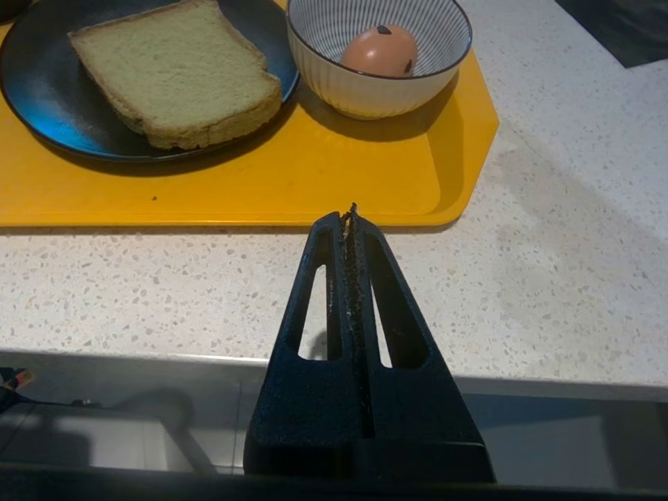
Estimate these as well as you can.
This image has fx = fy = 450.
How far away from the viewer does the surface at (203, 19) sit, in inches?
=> Close to 11.4 in.
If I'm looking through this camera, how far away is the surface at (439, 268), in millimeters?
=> It's 275 mm away.
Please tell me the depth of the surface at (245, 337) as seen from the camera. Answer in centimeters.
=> Roughly 23.6 cm.
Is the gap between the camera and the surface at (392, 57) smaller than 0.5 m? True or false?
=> true
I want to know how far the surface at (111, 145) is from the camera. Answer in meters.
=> That's 0.264 m.
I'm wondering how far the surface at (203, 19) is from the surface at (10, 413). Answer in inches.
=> Approximately 31.9 in.
